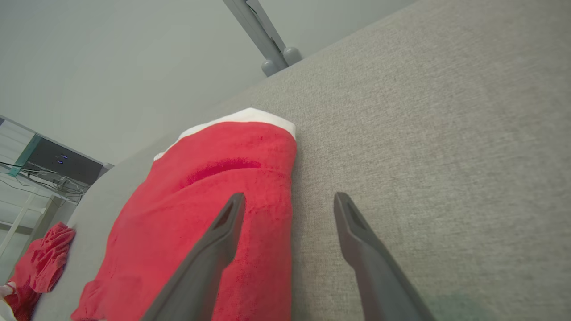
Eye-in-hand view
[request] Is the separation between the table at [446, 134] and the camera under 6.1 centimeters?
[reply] No
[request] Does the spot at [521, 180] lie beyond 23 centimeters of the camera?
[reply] No
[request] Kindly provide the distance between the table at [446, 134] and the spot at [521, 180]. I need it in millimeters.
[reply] They're about 41 millimeters apart.
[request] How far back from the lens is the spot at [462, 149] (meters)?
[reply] The spot at [462, 149] sits about 0.115 meters away.
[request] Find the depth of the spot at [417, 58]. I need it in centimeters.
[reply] Its depth is about 16.3 centimeters.
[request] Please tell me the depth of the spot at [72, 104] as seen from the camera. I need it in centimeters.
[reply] Around 74.3 centimeters.
